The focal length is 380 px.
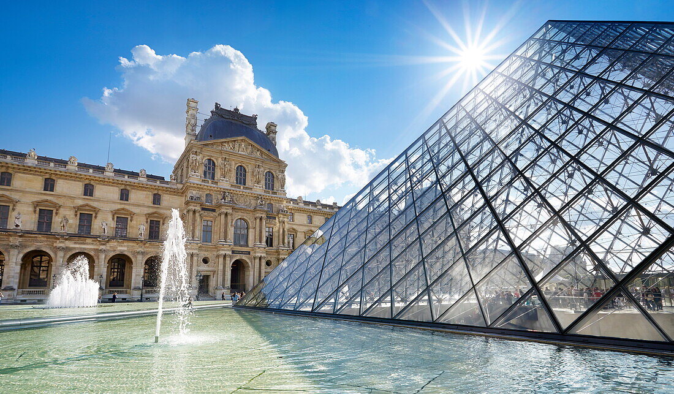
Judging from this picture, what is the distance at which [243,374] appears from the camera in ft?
18.0

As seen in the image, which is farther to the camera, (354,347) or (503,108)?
(503,108)

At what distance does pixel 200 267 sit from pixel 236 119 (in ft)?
64.9

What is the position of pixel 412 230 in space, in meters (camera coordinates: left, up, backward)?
(-2.63, -1.18, -13.41)

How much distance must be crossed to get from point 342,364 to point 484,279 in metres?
4.95

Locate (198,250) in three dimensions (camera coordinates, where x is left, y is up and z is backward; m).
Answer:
(14.05, -5.42, -38.91)

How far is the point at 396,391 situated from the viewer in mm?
4535

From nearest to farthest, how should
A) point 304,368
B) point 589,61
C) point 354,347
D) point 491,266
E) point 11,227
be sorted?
point 304,368 < point 354,347 < point 491,266 < point 589,61 < point 11,227

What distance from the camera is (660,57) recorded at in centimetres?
1163

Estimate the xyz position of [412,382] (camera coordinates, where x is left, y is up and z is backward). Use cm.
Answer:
(-97, -238, -493)

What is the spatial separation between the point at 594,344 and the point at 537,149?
21.0ft

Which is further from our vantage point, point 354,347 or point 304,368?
point 354,347

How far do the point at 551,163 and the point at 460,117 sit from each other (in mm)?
7482

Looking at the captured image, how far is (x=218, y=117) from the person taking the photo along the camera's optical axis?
47562mm

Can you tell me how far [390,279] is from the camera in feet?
39.9

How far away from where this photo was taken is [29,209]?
34.2 metres

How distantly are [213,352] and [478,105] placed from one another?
15.6 metres

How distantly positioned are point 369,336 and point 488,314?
282 centimetres

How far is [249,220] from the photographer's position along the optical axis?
43.2 metres

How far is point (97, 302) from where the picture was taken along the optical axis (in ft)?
95.8

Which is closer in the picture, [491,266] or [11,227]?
[491,266]

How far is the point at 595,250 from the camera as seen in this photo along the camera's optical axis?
27.3 ft

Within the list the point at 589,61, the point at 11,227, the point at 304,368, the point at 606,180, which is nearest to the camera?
the point at 304,368
